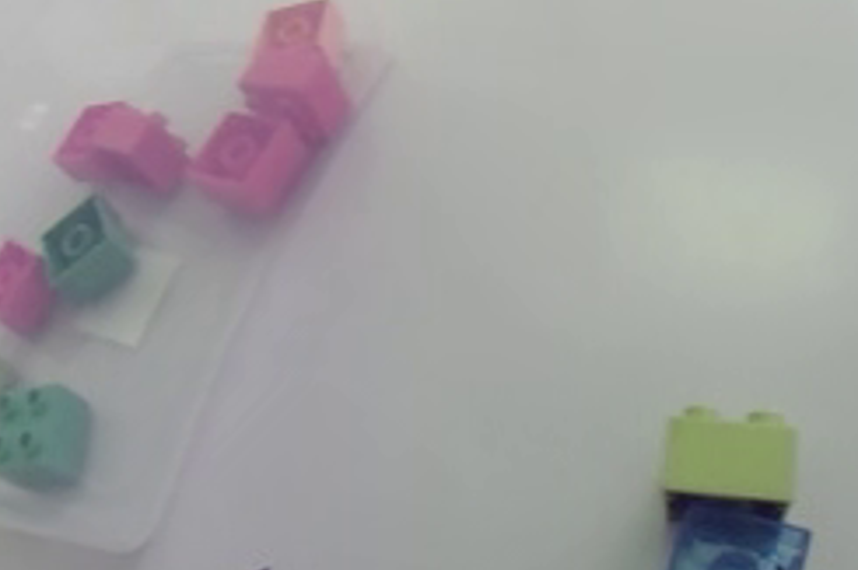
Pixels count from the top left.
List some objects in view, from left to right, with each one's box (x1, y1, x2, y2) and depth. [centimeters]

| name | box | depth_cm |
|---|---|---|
| pink toy block | [189, 112, 312, 217] | 25.8 |
| pink toy block | [242, 45, 350, 147] | 26.2 |
| lime green toy block | [662, 406, 798, 518] | 18.1 |

